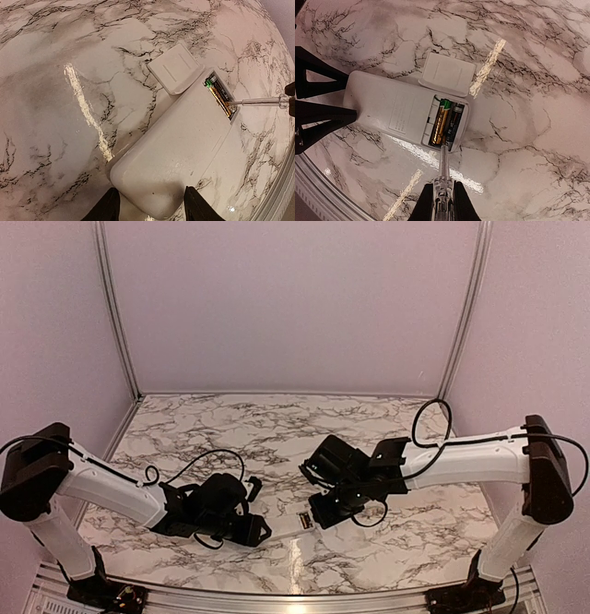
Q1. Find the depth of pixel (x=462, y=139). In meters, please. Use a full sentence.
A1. The depth at pixel (x=462, y=139) is 0.15 metres.

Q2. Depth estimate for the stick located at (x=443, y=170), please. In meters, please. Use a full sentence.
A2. The camera is separated from the stick located at (x=443, y=170) by 0.10 metres.

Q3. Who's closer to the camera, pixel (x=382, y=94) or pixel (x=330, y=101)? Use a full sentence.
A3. Comparing pixel (x=382, y=94) and pixel (x=330, y=101), the smaller distance from the camera belongs to pixel (x=382, y=94).

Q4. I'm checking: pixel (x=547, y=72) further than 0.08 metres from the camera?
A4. yes

